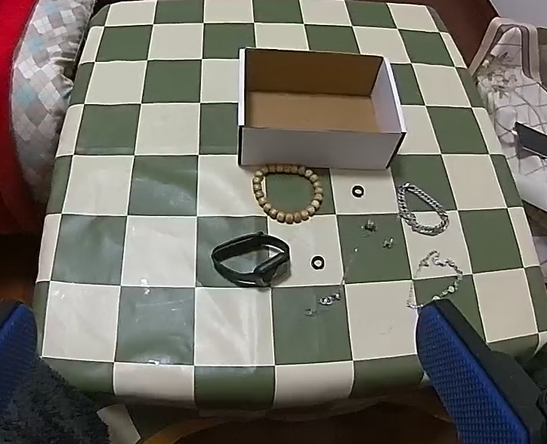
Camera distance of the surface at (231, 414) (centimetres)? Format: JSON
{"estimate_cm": 45.6}
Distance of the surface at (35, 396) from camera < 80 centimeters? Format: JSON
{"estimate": true}
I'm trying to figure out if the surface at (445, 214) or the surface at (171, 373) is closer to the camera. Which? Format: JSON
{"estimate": "surface at (171, 373)"}
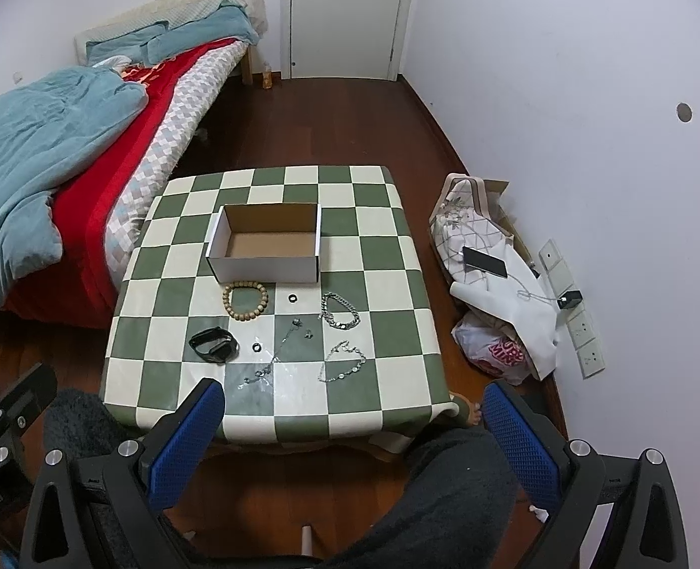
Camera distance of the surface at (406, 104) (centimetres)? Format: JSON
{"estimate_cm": 191.3}
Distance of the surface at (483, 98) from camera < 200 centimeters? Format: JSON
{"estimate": true}
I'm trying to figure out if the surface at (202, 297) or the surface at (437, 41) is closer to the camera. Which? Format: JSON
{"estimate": "surface at (202, 297)"}
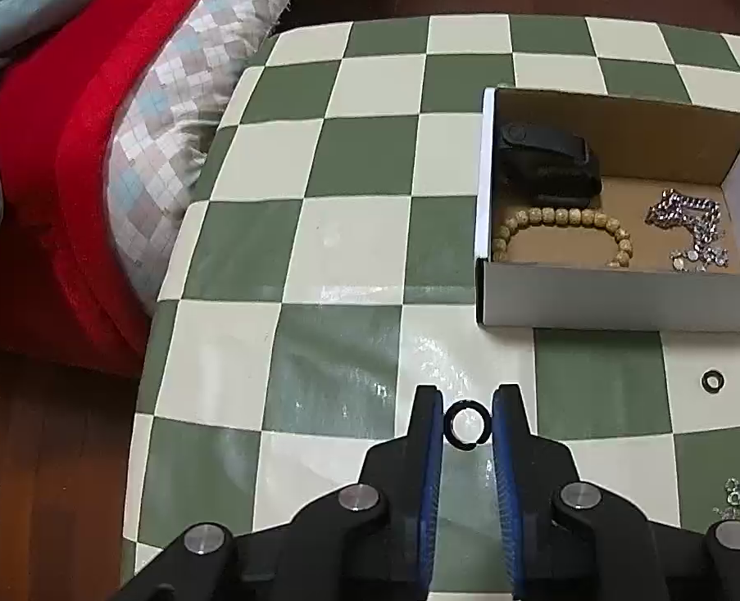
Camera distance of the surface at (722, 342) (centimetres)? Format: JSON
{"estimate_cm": 24.1}
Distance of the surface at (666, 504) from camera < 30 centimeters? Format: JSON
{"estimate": true}
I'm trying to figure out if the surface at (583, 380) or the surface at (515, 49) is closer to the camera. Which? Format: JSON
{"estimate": "surface at (583, 380)"}
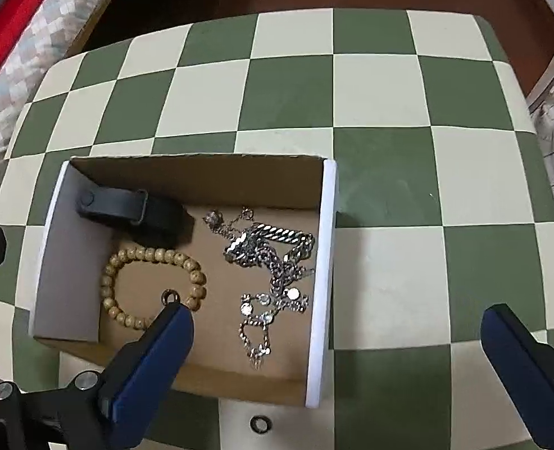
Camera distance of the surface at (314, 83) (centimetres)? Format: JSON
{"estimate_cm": 26.8}
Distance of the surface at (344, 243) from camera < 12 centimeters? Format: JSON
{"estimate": false}
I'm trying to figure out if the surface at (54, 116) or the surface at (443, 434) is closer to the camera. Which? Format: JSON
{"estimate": "surface at (443, 434)"}
